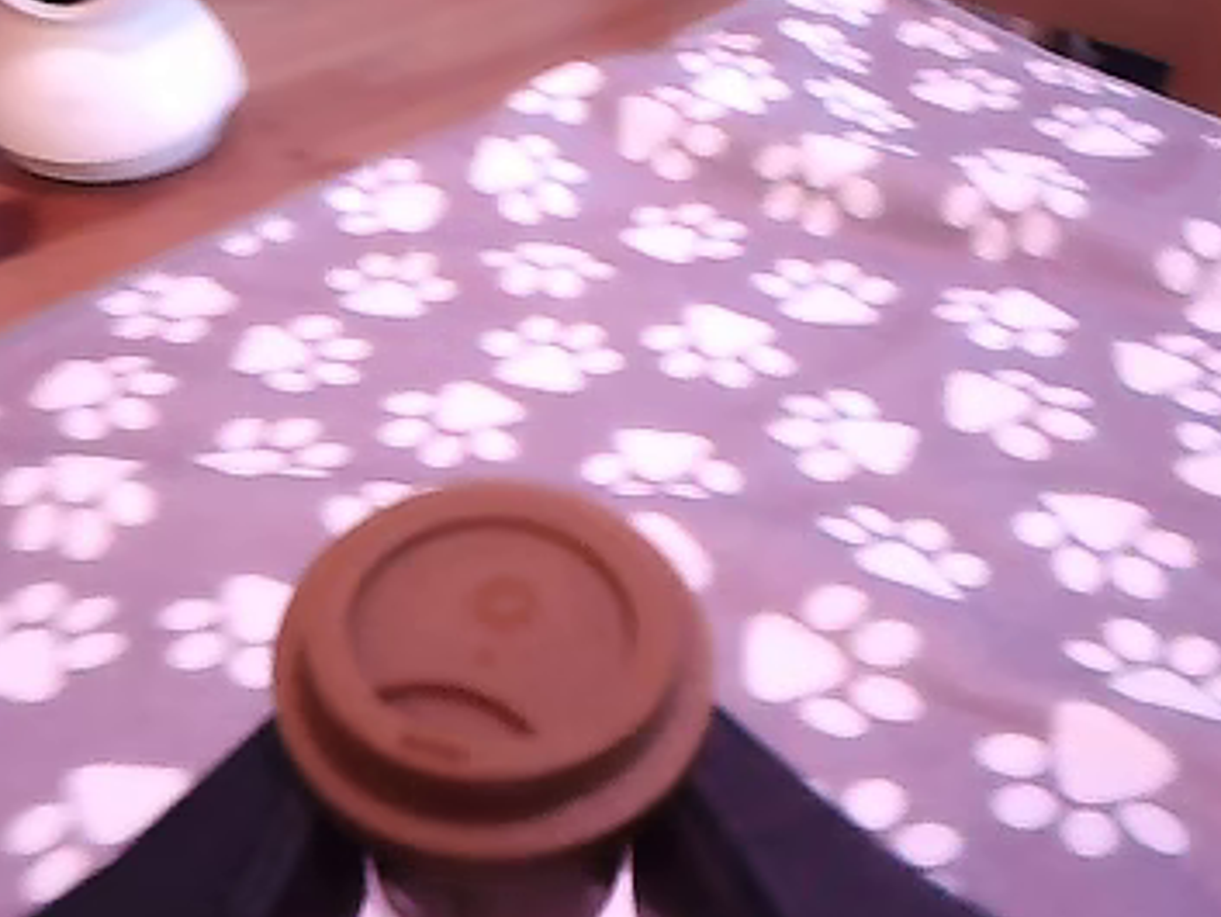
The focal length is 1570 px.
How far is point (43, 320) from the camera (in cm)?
39.6
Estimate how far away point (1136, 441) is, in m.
0.348
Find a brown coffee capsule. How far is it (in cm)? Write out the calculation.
Position in the image: (492, 673)
Edge pixels: (274, 674), (710, 674)
Span in the image = 710 - 274 = 436 px
Actual span ≈ 3.0 cm
Distance = focal length * actual span / span in the image = 1570 * 3.0 / 436 = 10.8 cm
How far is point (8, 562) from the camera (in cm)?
32.2
